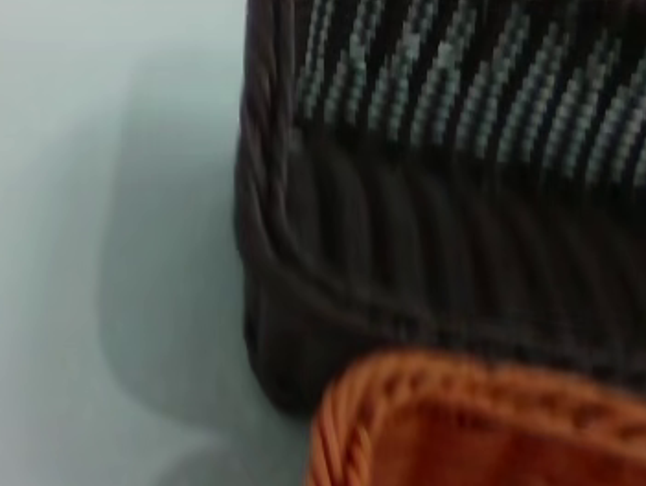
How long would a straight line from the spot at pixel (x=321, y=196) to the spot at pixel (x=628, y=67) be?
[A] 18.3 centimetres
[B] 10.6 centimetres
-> A
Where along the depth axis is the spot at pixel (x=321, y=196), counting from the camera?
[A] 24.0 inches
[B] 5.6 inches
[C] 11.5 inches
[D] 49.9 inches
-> A
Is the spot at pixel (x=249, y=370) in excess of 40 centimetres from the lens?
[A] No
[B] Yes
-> B
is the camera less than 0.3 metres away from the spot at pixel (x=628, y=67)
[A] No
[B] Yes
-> A
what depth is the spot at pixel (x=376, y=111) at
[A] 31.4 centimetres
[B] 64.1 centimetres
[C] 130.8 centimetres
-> B
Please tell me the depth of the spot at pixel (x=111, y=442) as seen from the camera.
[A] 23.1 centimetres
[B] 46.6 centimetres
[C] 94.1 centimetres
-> B
